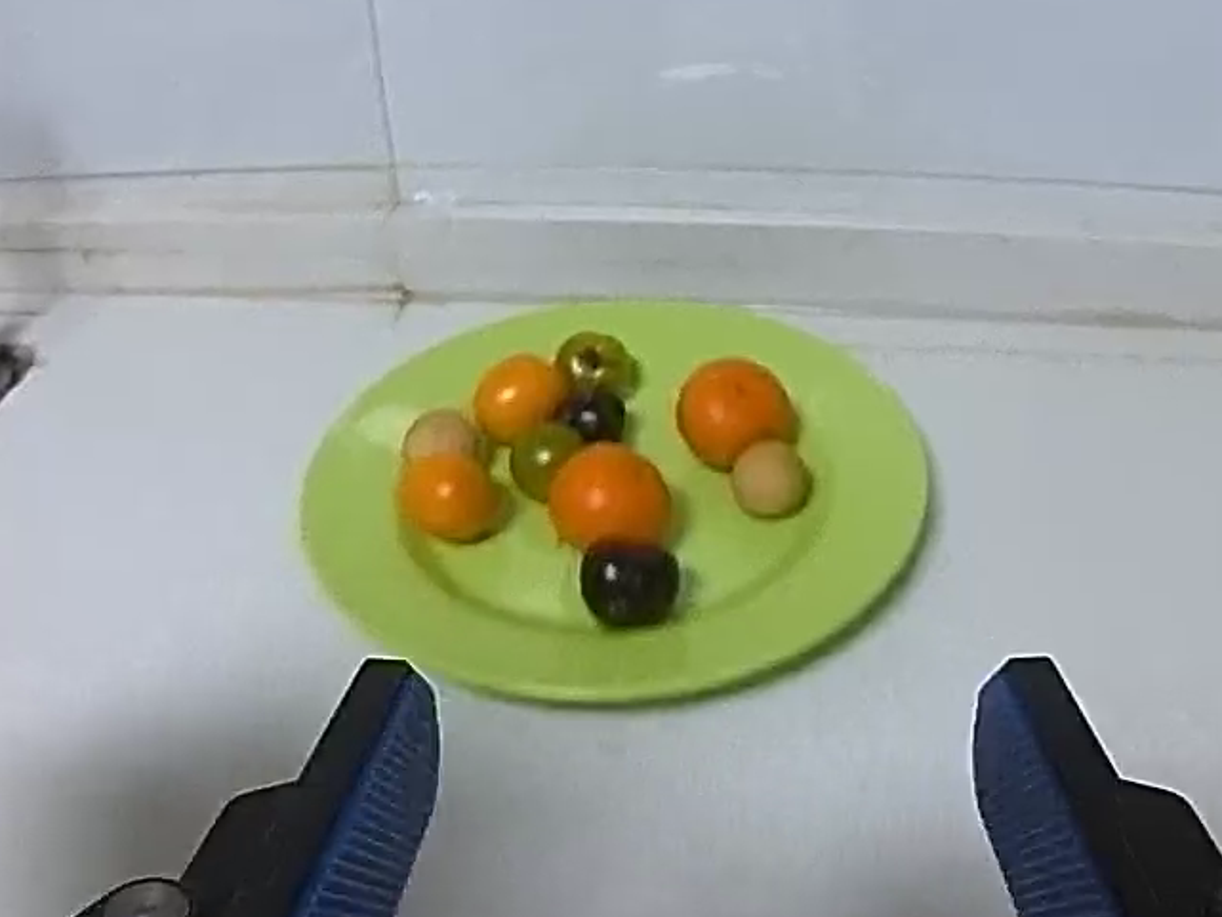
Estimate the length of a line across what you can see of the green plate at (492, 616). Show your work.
Actual span ≈ 21.6 cm
Edges: (302, 503), (927, 503)
Span in the image = 927 - 302 = 625 px
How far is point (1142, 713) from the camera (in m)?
0.329
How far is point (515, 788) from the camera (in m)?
0.315
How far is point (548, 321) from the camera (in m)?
0.493
